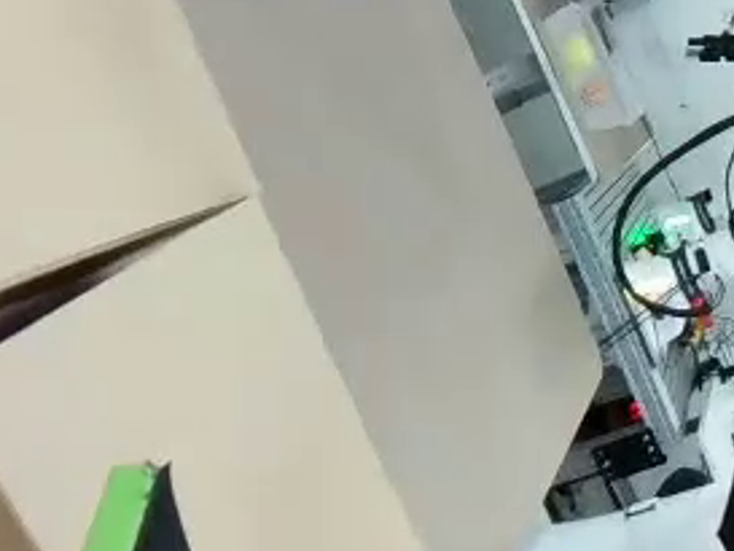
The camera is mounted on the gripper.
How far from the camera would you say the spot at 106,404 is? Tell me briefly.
Maybe 30.2 cm.
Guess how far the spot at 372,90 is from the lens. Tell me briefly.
Its depth is about 81.2 cm.
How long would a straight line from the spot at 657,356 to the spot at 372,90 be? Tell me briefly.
I'd say 145.8 cm.
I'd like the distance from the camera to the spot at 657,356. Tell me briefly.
Close to 208.0 cm.
